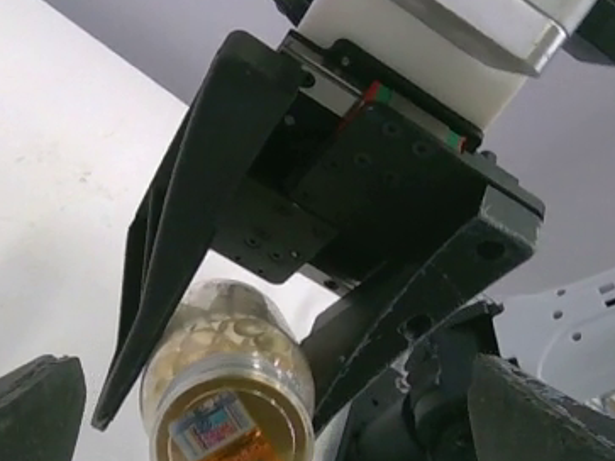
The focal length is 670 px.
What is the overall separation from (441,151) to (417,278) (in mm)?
36

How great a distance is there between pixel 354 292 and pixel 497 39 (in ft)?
0.362

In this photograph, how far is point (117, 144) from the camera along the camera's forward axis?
0.558m

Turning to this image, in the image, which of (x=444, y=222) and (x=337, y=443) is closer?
(x=444, y=222)

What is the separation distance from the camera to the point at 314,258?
9.55 inches

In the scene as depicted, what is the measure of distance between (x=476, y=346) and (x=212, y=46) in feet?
1.382

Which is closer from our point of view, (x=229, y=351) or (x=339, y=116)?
(x=229, y=351)

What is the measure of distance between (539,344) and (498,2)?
276mm

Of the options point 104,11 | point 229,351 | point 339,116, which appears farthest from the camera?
point 104,11

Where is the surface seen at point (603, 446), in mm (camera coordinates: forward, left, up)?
(91, -41, -30)

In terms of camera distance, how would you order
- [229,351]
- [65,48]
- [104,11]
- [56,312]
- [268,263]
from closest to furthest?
[229,351] < [268,263] < [56,312] < [65,48] < [104,11]

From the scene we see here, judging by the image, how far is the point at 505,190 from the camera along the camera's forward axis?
185 mm

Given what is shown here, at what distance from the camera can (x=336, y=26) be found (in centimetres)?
17.9

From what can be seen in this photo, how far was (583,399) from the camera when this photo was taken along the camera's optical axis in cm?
37.0

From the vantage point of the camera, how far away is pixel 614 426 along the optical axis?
0.327 feet

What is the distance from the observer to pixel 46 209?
1.525 ft

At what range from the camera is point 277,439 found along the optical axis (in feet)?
0.511

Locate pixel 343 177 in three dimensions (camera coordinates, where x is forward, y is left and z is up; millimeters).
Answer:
(198, -10, 15)

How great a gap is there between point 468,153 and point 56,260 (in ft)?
1.093

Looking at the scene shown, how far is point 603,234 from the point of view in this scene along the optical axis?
2.238 feet

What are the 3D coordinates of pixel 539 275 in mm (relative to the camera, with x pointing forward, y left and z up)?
(716, -245, -49)

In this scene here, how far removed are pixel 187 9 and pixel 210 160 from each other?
530mm

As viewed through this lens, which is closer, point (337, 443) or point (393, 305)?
point (393, 305)
